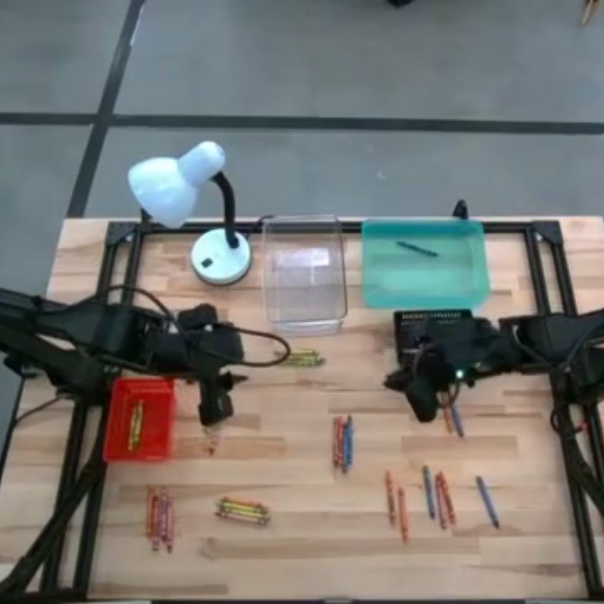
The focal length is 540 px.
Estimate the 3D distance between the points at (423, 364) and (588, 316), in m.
0.25
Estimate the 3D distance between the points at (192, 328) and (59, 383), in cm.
26.1
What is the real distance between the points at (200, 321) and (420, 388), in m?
0.34
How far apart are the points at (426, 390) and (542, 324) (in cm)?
18.2
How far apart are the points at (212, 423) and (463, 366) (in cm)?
37.5
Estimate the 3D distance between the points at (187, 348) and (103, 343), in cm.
10.3
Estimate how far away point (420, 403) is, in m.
0.76
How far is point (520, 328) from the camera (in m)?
0.75
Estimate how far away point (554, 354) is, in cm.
71.2
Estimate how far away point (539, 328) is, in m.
0.73
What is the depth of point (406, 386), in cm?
76.7
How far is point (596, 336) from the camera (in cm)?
70.4
